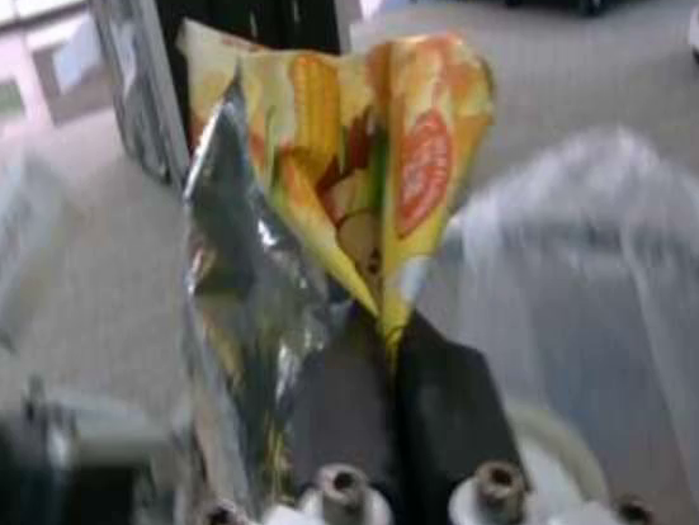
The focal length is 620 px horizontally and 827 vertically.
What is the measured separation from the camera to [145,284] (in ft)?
4.326

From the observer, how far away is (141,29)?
1390 mm

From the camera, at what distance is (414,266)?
4.84 inches

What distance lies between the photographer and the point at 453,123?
12.4cm

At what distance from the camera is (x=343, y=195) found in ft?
0.438

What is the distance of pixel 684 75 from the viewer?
1.669 m

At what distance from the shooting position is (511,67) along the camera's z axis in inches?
79.24
